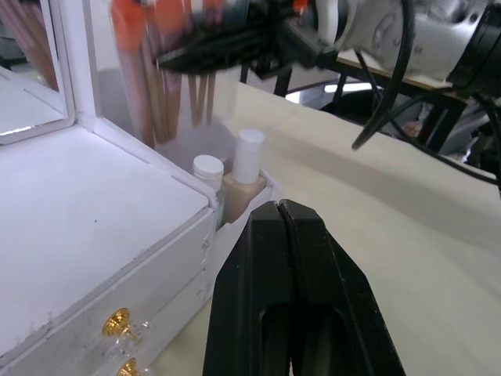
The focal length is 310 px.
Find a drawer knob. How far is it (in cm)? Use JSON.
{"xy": [129, 334], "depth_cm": 15.4}
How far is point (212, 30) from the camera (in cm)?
17.7
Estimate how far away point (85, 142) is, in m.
0.208
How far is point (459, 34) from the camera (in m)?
0.215
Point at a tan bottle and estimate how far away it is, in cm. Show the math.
Position in the image: (244, 183)
Edges: (244, 129), (244, 211)
Span in pixels = 211 - 129 = 82 px
True span ~ 7.3 cm
Depth = focal length * true span / span in pixels = 310 * 7.3 / 82 = 27.6 cm
